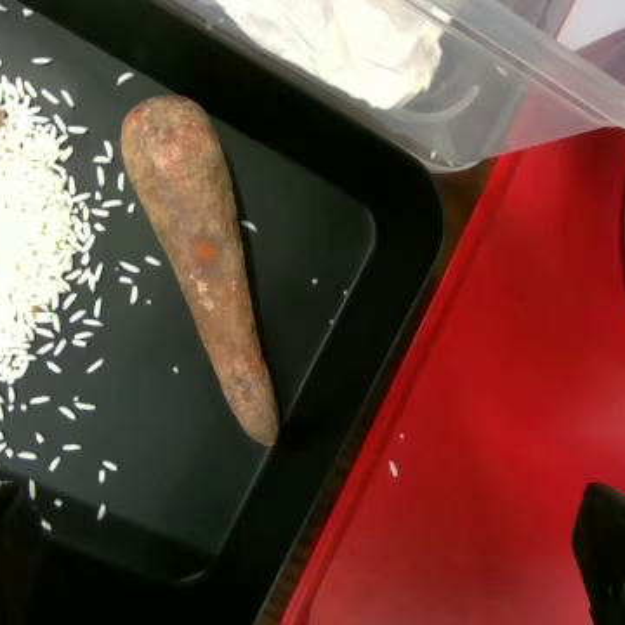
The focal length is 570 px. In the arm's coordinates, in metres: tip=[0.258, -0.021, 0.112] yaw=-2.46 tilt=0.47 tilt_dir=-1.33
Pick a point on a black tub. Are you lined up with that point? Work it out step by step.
Black tub: pixel (176, 563)
Going straight down, the gripper lands at: (238, 400)
Offset right in the picture ~ -0.021 m
Offset up in the picture ~ -0.065 m
Picture right, in the arm's axes = (cos(yaw), sin(yaw)) = (cos(-2.46), sin(-2.46)) = (-0.777, -0.630)
Picture up, in the arm's axes = (-sin(yaw), cos(yaw)) = (0.630, -0.777)
Move = offset right * picture right + offset up * picture up = -0.021 * (-0.777, -0.630) + (-0.065) * (0.630, -0.777) = (-0.025, 0.064) m
Goal = tip + move = (0.258, -0.021) + (-0.025, 0.064) = (0.233, 0.043) m
Length of the move = sqrt((-0.025)**2 + 0.064**2) = 0.069 m
Lined up (within 0.02 m)? 0.069 >= 0.02, so no
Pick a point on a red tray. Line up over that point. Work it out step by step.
Red tray: pixel (542, 405)
Going straight down, the gripper lands at: (238, 400)
Offset right in the picture ~ 0.133 m
Offset up in the picture ~ -0.010 m
Picture right, in the arm's axes = (cos(yaw), sin(yaw)) = (cos(-2.46), sin(-2.46)) = (-0.777, -0.630)
Picture up, in the arm's axes = (-sin(yaw), cos(yaw)) = (0.630, -0.777)
Move = offset right * picture right + offset up * picture up = 0.133 * (-0.777, -0.630) + (-0.010) * (0.630, -0.777) = (-0.110, -0.076) m
Goal = tip + move = (0.258, -0.021) + (-0.110, -0.076) = (0.148, -0.097) m
Length of the move = sqrt((-0.110)**2 + (-0.076)**2) = 0.134 m
Already lined up (within 0.02 m)? 0.134 >= 0.02, so no
